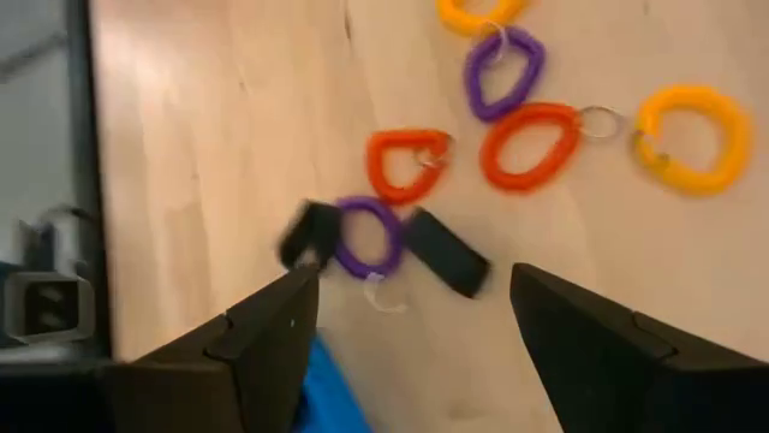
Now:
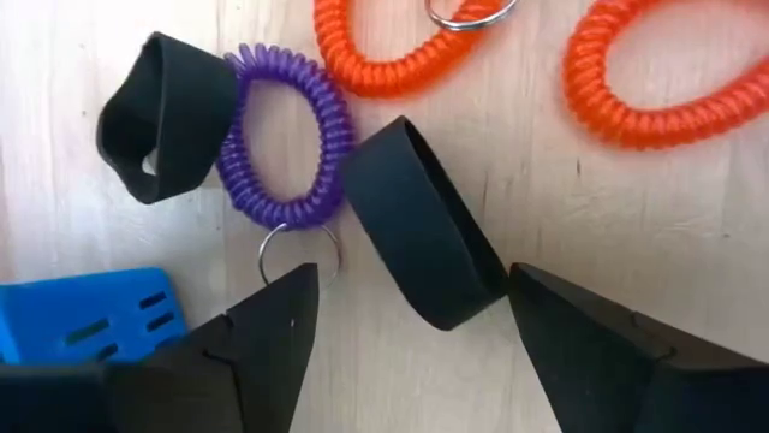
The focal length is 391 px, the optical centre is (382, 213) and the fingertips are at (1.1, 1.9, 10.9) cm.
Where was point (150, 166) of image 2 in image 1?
[302, 266]
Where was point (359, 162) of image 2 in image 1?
[407, 229]
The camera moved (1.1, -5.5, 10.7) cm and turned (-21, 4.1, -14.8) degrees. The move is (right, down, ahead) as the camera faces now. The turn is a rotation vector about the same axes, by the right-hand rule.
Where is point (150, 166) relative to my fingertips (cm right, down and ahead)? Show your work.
In image 1: (302, 266)
Lens distortion: small
With the camera's turn undone = (302, 266) rotated by (21, -4.1, 14.8) degrees = (277, 94)
Parallax in x = 277 - 150 = 127 px
Pixels from centre = 277 - 382 = -105 px
Depth = (focal length * move right - pixels from centre * move ahead) / parallax = (391 * 1.1 - (-105) * 10.7) / 127 = (430.1 - (-1123.5)) / 127 = 1553.6 / 127 = 12.2 cm
Right of the camera = (x - centre x) * depth / focal length = (150 - 382) * 12.2 / 391 = -7.2 cm
Down from the camera = (y - centre y) * depth / focal length = (166 - 213) * 12.2 / 391 = -1.5 cm
From the fingertips = (right, down, depth) - fingertips = (-7.2, -1.5, 12.2) - (1.1, 1.9, 10.9) = (-8.3, -3.4, 1.3) cm
Between the fingers? no
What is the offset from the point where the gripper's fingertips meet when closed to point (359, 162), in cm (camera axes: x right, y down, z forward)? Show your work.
In image 1: (407, 229)
Lens distortion: small
With the camera's turn undone = (407, 229) rotated by (21, -4.1, 14.8) degrees = (394, 85)
Parallax in y = 85 - 162 = -77 px
Pixels from centre = 85 - 213 = -128 px
Depth = (focal length * move down - pixels from centre * move ahead) / parallax = (391 * (-5.5) - (-128) * 10.7) / (-77) = (-2150.5 - (-1369.6)) / (-77) = -780.9 / (-77) = 10.1 cm
Right of the camera = (x - centre x) * depth / focal length = (359 - 382) * 10.1 / 391 = -0.6 cm
Down from the camera = (y - centre y) * depth / focal length = (162 - 213) * 10.1 / 391 = -1.3 cm
From the fingertips = (right, down, depth) - fingertips = (-0.6, -1.3, 10.1) - (1.1, 1.9, 10.9) = (-1.7, -3.2, -0.8) cm
Between the fingers? no
